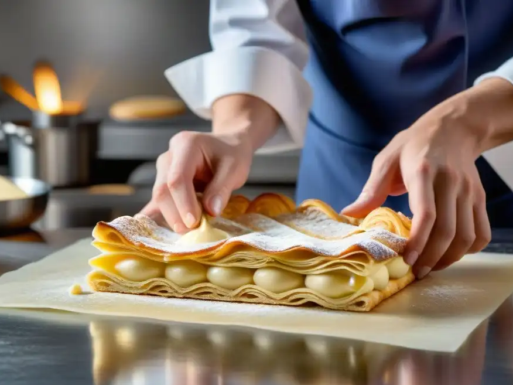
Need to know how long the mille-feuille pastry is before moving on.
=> 20.4 centimeters
